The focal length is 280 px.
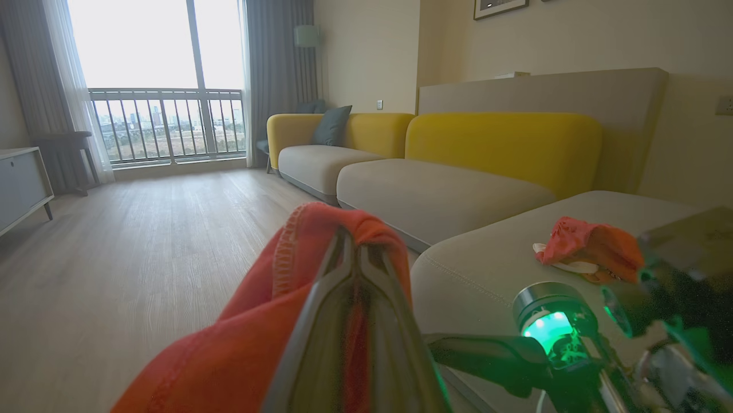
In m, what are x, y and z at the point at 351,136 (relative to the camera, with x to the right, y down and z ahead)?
(-0.121, -0.572, 2.614)

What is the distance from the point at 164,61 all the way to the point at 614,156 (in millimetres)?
4129

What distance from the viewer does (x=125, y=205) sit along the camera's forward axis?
7.164 feet

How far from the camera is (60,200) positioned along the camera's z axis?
231.6cm

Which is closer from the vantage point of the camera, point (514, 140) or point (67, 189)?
point (514, 140)

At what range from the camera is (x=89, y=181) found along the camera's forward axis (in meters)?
2.65

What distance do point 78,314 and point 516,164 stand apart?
193.4cm

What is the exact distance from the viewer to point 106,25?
2723 millimetres

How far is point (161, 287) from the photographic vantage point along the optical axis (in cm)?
113.5

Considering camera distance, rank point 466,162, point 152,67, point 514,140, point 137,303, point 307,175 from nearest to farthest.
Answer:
1. point 137,303
2. point 514,140
3. point 466,162
4. point 307,175
5. point 152,67

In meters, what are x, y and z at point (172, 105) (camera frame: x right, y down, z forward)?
(-2.251, -1.086, 3.247)

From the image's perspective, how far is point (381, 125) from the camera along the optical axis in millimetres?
2237

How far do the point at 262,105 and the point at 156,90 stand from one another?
3.791ft

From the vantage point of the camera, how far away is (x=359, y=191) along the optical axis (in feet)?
5.44

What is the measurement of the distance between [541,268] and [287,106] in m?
3.60

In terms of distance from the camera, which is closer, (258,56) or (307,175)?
(307,175)

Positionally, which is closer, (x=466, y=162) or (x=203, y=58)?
(x=466, y=162)

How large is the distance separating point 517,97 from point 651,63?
2.233ft

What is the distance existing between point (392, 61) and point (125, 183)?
2968 millimetres

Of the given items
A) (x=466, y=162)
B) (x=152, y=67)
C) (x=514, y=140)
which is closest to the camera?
(x=514, y=140)

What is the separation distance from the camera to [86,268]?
1.27 metres

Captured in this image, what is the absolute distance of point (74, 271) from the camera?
4.102 ft

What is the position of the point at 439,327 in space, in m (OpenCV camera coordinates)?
(0.173, 0.297, 0.638)
